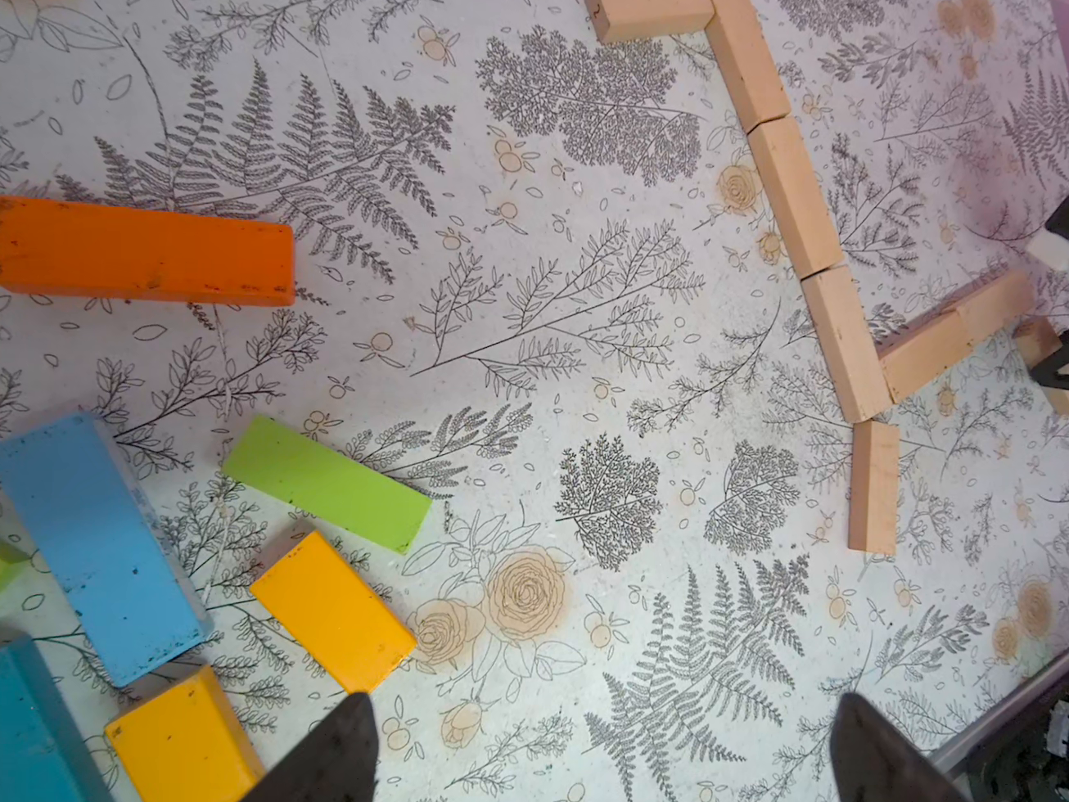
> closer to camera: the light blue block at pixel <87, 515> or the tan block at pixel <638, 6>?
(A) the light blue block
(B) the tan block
(A)
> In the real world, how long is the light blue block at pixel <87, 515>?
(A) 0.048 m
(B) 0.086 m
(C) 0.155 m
(B)
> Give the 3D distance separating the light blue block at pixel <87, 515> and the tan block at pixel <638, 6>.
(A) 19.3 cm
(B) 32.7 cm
(B)
